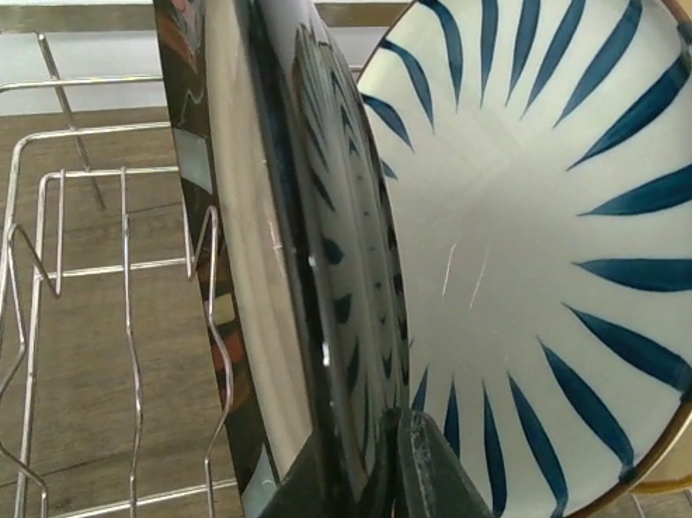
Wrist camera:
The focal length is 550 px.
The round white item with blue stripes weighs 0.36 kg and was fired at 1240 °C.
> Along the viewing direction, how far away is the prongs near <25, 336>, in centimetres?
27.1
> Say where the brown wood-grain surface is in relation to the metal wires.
under the wires
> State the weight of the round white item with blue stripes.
The round white item with blue stripes weighs 0.36 kg.
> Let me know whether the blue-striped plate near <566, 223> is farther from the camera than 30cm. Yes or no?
No
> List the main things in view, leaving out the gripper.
plates, wire dish rack, wooden surface
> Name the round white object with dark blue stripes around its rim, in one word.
plate
